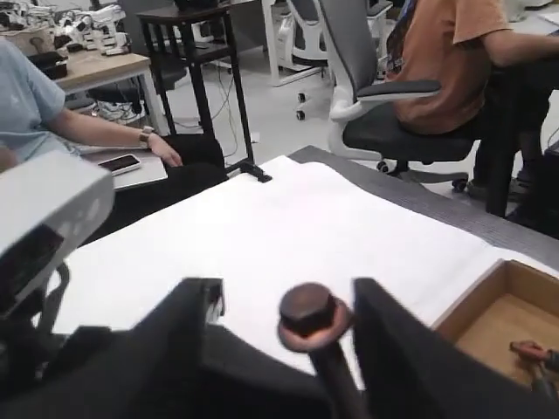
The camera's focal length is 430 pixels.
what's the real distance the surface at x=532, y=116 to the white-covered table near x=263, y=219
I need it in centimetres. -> Roughly 121.3 centimeters.
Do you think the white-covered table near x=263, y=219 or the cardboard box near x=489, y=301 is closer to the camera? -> The cardboard box.
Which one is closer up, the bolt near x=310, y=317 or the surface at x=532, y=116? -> The bolt near x=310, y=317.
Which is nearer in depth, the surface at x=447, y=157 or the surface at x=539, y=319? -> The surface at x=539, y=319.
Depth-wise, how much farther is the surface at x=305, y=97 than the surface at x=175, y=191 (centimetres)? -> Roughly 203.1 centimeters.
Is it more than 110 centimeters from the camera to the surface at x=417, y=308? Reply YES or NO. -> NO.
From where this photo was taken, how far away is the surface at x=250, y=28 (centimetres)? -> Roughly 393.3 centimeters.
